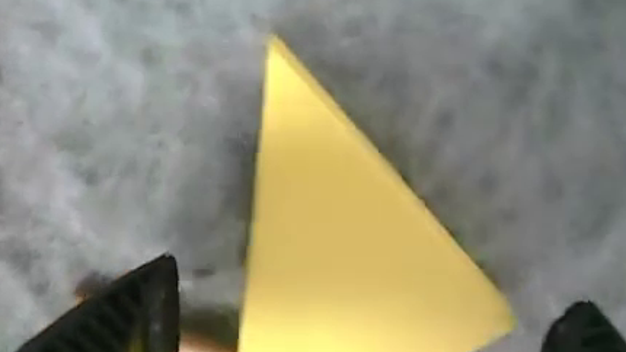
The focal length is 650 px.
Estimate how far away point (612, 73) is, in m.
0.11
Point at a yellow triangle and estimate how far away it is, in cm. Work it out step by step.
Position in the image: (347, 221)
Opposite edges: (247, 258), (492, 282)
Size in the image = sqrt((492 - 247)^2 + (282 - 258)^2) = 246 px
Physical size ≈ 4.4 cm
Distance = focal length * physical size / size in the image = 650 * 4.4 / 246 = 11.6 cm
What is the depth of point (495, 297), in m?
0.12
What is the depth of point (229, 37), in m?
0.11
